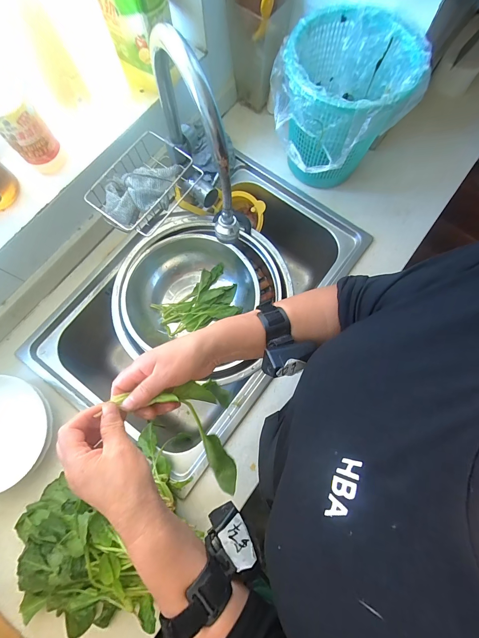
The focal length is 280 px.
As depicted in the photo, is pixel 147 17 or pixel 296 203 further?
pixel 296 203

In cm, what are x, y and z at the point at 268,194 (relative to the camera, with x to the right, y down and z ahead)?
(7.1, -30.1, 69.4)

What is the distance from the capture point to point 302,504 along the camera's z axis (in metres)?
0.22

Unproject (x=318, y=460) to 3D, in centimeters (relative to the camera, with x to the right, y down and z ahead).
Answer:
(6.7, 12.0, 23.2)

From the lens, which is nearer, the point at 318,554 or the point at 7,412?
the point at 318,554

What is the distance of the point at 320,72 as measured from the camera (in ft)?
1.93

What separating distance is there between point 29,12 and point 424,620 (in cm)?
77.6

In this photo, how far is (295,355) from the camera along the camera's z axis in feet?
1.11

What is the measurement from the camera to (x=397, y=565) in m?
0.15

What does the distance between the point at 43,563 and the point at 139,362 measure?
0.39 metres

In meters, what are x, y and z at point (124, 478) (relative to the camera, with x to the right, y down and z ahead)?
(-0.103, 0.144, 0.249)

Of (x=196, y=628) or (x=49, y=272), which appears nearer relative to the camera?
(x=196, y=628)

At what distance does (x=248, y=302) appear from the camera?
2.191ft

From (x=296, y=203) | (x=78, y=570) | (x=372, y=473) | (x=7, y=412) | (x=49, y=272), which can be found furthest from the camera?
(x=296, y=203)

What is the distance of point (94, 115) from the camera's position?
56.0cm

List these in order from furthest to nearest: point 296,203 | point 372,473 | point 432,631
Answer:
point 296,203 > point 372,473 > point 432,631

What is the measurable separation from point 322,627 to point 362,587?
0.05 m

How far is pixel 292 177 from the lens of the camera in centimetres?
68.1

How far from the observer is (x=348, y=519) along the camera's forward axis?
0.607ft

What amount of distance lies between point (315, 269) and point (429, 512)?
685 mm

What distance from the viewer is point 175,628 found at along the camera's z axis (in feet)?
0.74

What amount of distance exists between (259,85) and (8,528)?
102.6 cm

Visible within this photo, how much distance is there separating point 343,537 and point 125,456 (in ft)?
0.64
